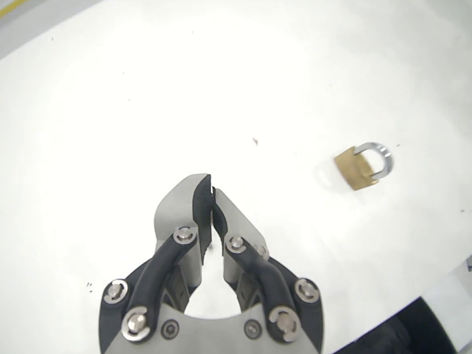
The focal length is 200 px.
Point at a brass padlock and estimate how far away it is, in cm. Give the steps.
Position in the image: (354, 167)
Opposite edges: (356, 147), (377, 182)
Size in pixels = √((377 − 356)² + (182 − 147)²) = 41 px
True size ≈ 4.2 cm
Depth = focal length × true size ÷ size in pixels = 200 × 4.2 ÷ 41 = 20.5 cm
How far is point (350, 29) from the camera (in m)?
0.27
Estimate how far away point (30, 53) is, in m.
0.29
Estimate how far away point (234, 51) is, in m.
0.27
